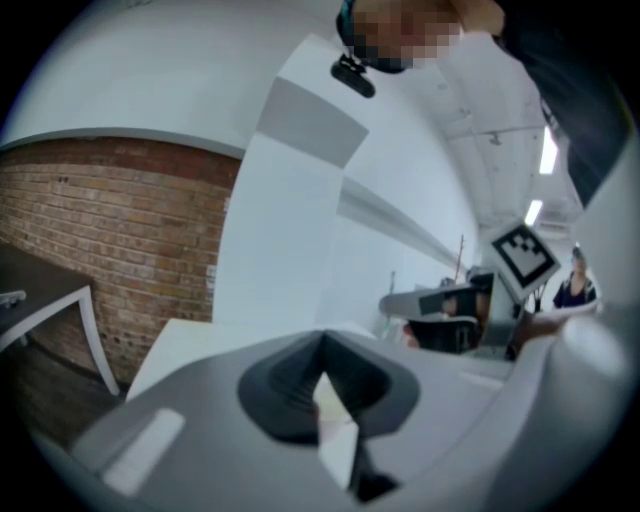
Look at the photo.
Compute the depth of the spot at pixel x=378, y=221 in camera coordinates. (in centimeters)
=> around 102.4 centimeters
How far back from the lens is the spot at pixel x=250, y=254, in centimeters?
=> around 47.9 centimeters
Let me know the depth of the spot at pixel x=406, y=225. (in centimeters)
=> around 116.6 centimeters
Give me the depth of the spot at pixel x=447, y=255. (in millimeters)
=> around 1894 millimeters
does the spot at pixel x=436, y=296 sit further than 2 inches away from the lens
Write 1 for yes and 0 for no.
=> 1
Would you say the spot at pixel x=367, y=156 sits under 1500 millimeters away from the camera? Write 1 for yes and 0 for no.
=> 1
